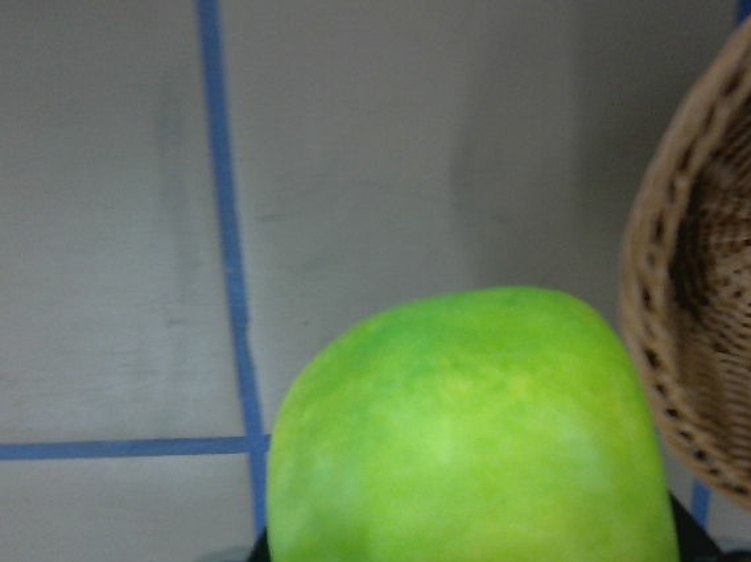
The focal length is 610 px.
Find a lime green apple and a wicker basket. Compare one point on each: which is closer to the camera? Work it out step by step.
Lime green apple: at (465, 445), depth: about 11.0 cm
Wicker basket: at (734, 251), depth: about 28.1 cm
Depths: 11.0 < 28.1
Closer to the camera: lime green apple
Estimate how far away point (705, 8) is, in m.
0.267
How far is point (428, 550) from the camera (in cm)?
11.1
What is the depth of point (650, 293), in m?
0.227
